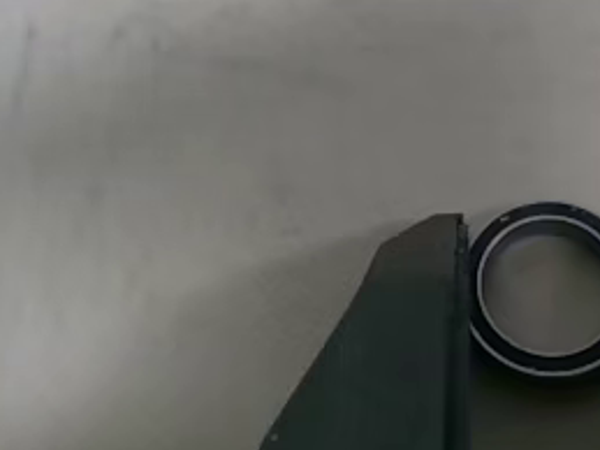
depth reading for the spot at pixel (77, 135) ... 116 millimeters
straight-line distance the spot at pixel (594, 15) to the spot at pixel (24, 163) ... 72 millimeters
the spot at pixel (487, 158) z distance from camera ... 105 millimeters
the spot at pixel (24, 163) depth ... 115 millimeters
